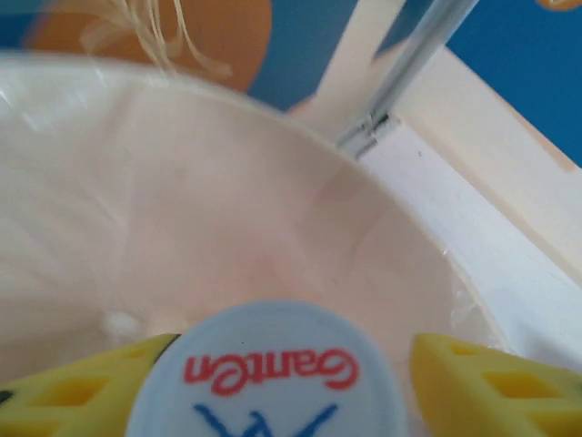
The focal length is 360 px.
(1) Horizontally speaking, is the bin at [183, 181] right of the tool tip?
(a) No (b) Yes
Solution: (a) No
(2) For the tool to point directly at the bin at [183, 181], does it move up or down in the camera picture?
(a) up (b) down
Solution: (a) up
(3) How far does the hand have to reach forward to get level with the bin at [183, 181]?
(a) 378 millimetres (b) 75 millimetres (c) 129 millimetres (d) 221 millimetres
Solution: (b) 75 millimetres
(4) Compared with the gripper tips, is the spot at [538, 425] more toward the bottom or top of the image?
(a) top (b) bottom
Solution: (b) bottom
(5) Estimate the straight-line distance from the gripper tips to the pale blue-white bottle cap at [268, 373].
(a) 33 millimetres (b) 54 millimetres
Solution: (a) 33 millimetres
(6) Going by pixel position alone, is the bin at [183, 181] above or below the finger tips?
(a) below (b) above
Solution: (b) above
